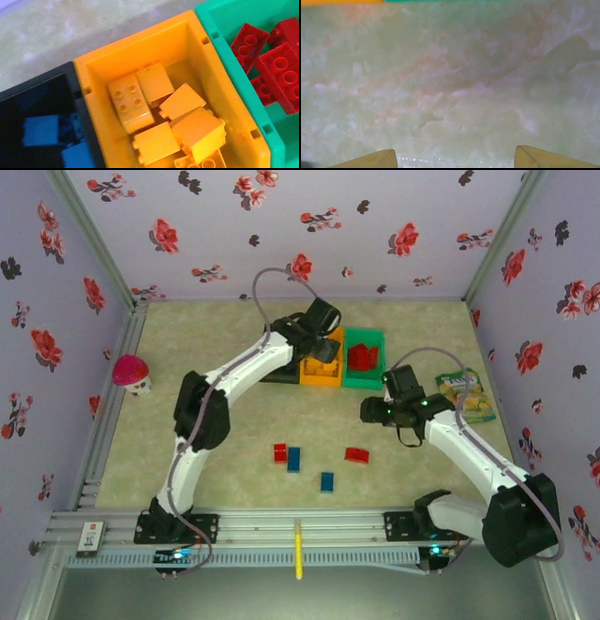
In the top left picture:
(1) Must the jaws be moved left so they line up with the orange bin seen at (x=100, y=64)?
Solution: Yes
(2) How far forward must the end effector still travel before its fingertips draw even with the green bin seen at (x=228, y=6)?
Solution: The green bin seen at (x=228, y=6) is 14.1 cm ahead.
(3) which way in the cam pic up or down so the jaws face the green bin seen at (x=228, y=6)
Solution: Looks like up.
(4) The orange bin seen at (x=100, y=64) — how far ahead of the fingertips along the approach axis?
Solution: 11.7 cm.
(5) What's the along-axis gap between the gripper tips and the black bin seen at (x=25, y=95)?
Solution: It's 10.1 cm.
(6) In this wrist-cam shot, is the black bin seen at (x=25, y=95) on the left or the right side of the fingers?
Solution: Pretty sure it's left.
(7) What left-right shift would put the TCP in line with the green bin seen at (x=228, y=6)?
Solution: That's 5.9 cm right.
